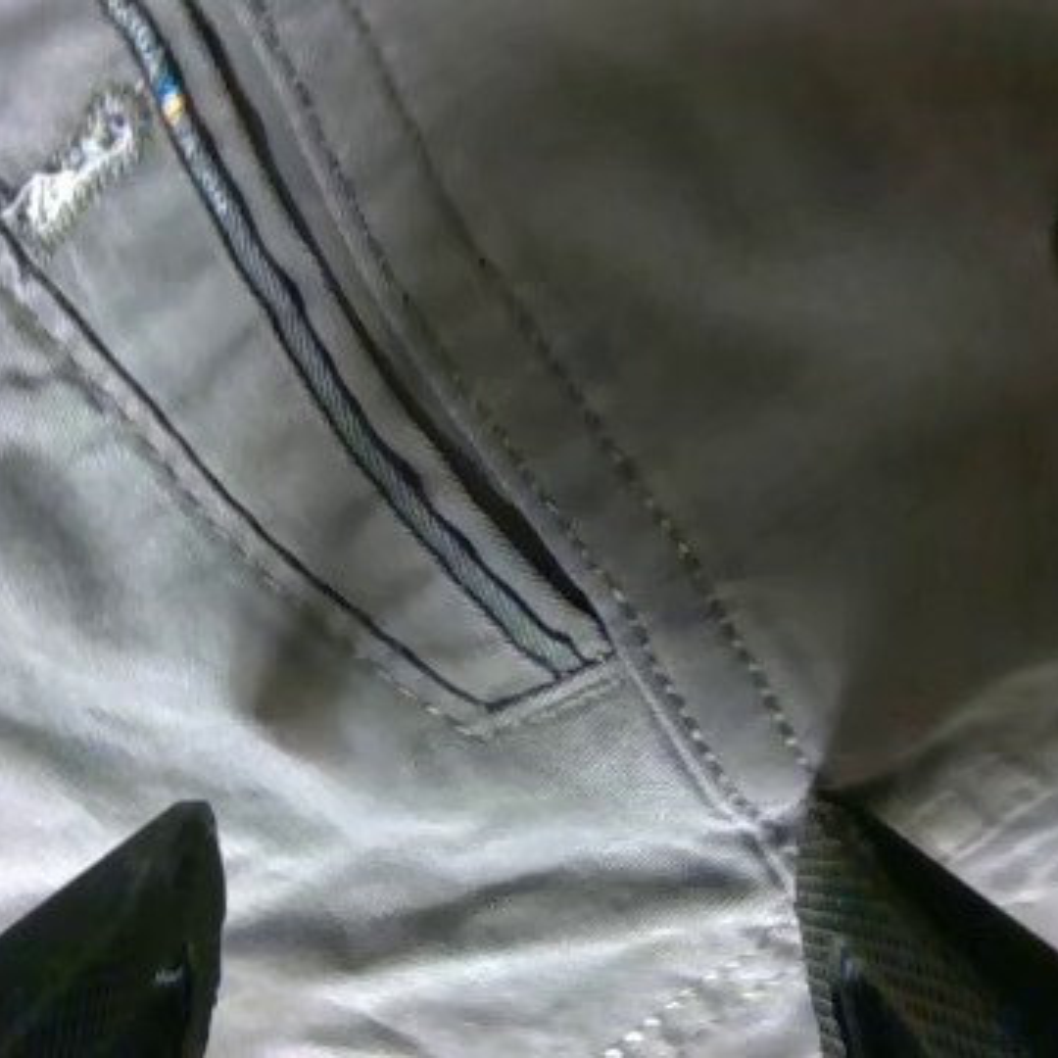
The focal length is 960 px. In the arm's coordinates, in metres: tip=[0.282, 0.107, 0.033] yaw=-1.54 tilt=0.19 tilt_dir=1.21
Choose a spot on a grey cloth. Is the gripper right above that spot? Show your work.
Grey cloth: at (880, 324)
Spot straight below the gripper: (533, 759)
Gap right in the image ~ 0.032 m
Gap up in the image ~ 0.053 m
Image right, in the arm's axes = (cos(yaw), sin(yaw)) = (cos(-1.54), sin(-1.54)) = (0.031, -1.000)
Image up, in the arm's axes = (-sin(yaw), cos(yaw)) = (1.000, 0.031)
Move = gap right * image right + gap up * image up = 0.032 * (0.031, -1.000) + 0.053 * (1.000, 0.031) = (0.054, -0.030) m
Target = tip + move = (0.282, 0.107) + (0.054, -0.030) = (0.336, 0.077) m
Length of the move = sqrt(0.054**2 + (-0.030)**2) = 0.062 m
Lined up (within 0.02 m)? 0.062 >= 0.02, so no
